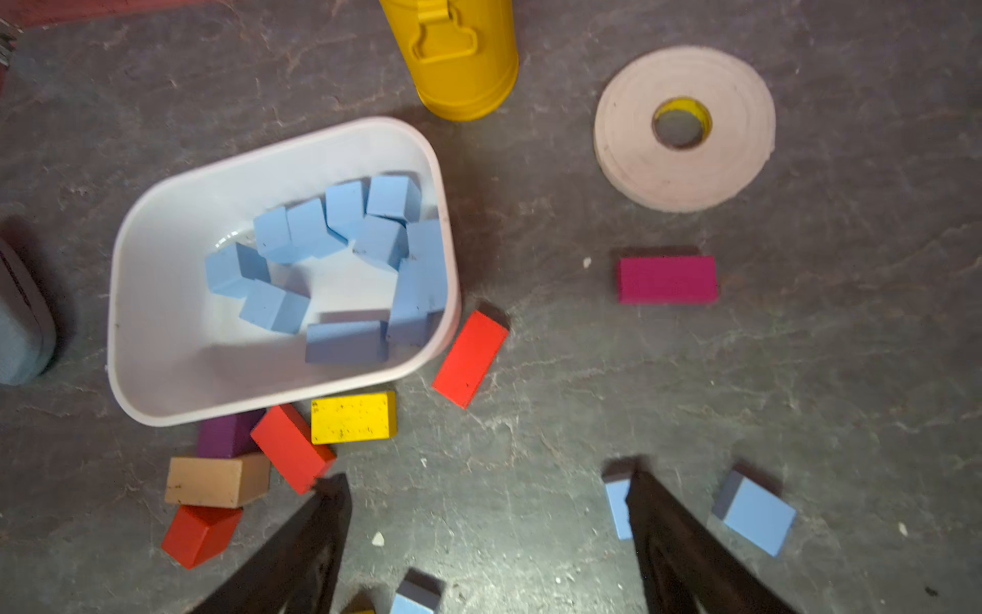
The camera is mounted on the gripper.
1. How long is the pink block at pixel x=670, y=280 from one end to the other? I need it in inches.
about 2.5 inches
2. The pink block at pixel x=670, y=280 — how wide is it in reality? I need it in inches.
about 1.2 inches
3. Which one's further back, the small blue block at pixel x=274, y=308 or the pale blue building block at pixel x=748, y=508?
the small blue block
